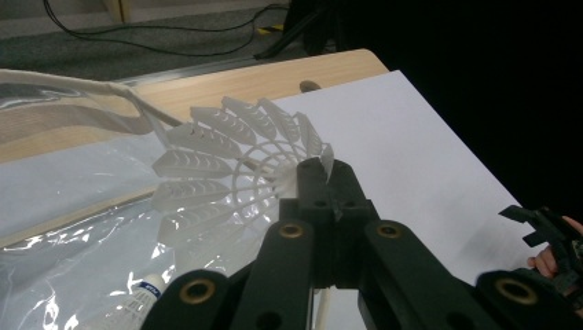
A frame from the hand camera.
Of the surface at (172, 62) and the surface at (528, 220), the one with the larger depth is the surface at (172, 62).
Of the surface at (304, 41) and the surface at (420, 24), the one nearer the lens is the surface at (420, 24).
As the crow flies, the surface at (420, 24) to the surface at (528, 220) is 92 cm.
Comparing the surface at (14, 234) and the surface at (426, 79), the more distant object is the surface at (426, 79).
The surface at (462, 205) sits 53 cm from the camera.
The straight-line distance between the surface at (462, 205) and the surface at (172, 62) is 132 cm.
